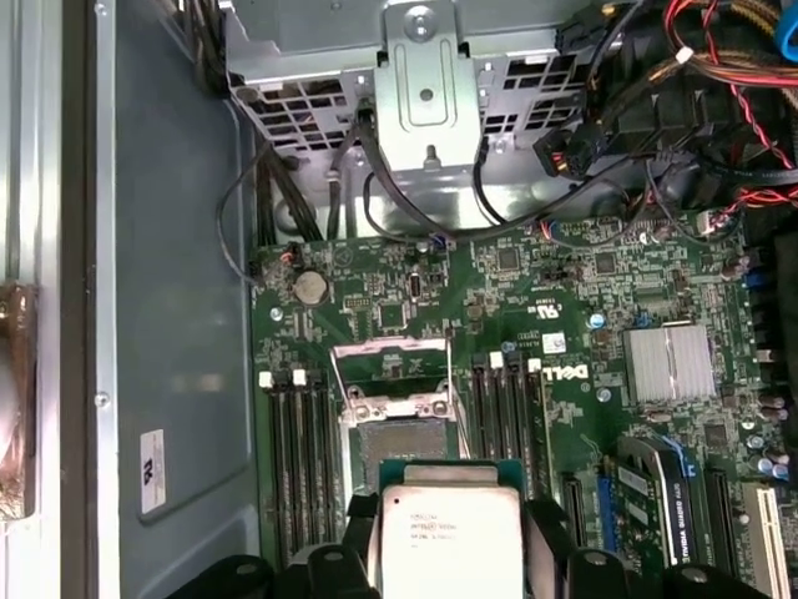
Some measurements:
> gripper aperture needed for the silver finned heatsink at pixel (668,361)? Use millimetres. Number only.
46
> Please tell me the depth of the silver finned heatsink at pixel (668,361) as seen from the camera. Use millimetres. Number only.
281
